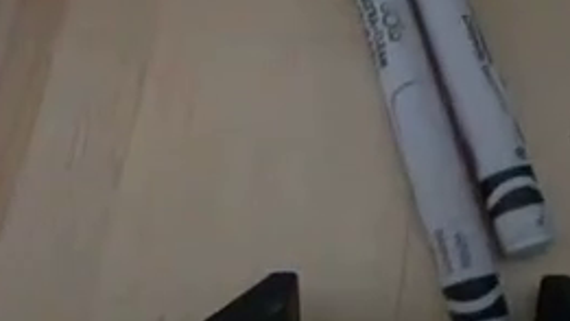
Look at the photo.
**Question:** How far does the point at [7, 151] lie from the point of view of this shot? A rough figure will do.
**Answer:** 129 millimetres

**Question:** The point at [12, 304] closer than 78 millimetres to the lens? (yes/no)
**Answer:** No

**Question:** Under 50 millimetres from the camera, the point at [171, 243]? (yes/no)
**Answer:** No

